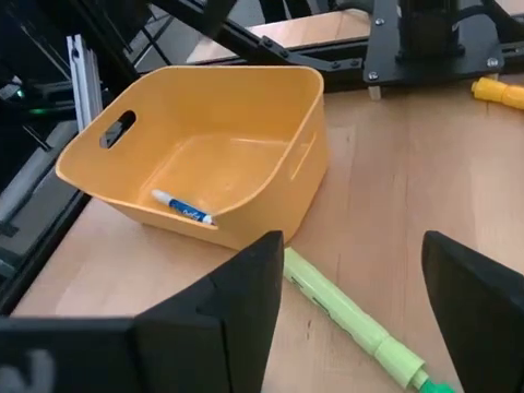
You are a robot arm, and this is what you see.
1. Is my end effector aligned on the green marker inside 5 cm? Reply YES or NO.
NO
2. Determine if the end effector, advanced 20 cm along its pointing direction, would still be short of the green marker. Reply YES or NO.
NO
